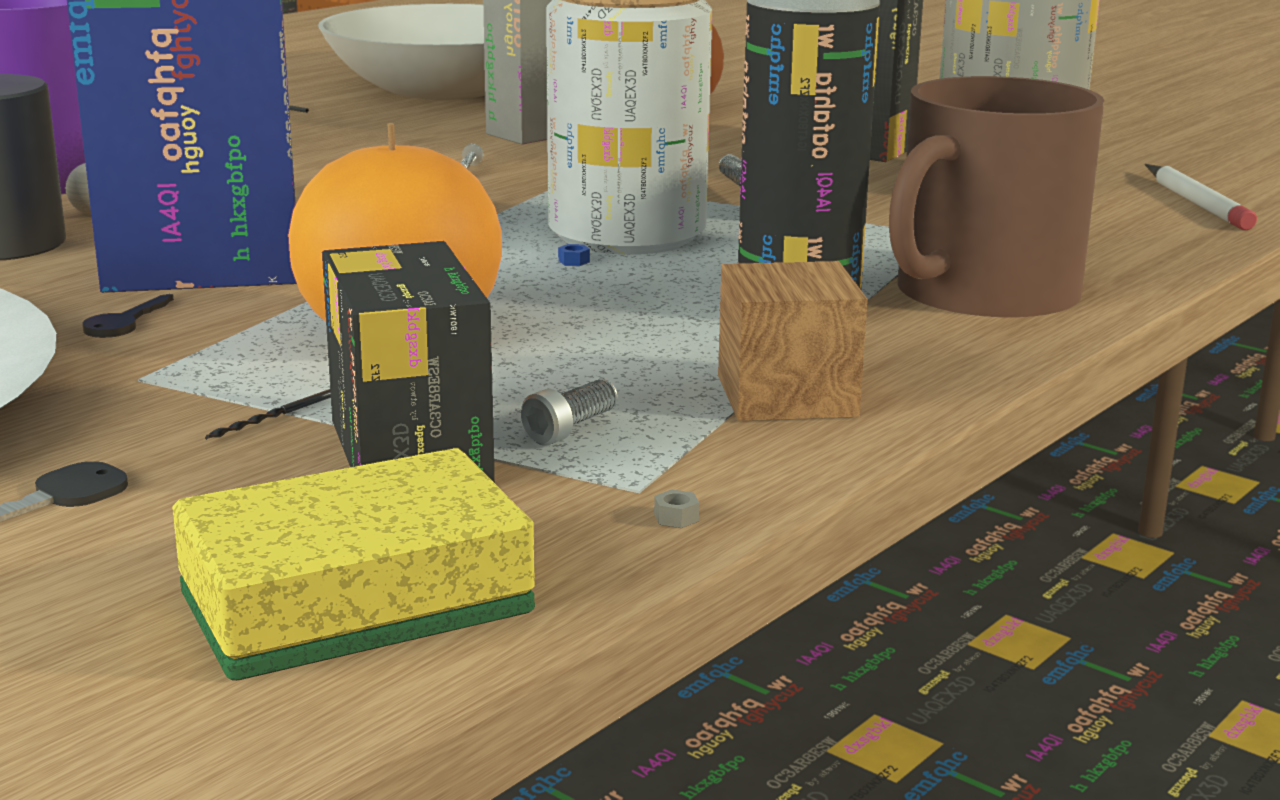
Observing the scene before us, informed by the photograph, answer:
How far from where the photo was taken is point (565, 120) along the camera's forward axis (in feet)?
2.54

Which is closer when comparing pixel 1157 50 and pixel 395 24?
pixel 395 24

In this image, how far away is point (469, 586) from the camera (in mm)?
461

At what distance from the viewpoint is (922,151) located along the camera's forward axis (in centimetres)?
68.2

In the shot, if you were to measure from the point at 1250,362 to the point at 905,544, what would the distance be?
0.88 metres

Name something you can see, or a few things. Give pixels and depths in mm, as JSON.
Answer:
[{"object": "pen", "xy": [1204, 197], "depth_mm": 874}, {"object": "key", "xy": [70, 488], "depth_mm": 541}]

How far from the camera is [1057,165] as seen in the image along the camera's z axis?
0.69 meters

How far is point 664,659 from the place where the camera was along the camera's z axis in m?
0.48

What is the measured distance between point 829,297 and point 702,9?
22.7 cm

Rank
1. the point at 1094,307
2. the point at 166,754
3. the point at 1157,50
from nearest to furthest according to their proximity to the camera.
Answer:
the point at 166,754 < the point at 1094,307 < the point at 1157,50

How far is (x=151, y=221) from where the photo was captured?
725 mm

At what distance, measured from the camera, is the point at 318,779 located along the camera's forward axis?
0.40 m

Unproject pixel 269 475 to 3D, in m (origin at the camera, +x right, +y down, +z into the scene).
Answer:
(-0.123, 0.025, 0.559)

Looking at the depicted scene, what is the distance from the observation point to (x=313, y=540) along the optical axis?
450 millimetres

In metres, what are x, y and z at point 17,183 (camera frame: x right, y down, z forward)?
(-0.283, -0.099, 0.765)

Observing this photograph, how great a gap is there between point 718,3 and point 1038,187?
2.815 feet

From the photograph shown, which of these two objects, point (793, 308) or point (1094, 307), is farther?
point (1094, 307)

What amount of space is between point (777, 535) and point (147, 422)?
23.4 cm
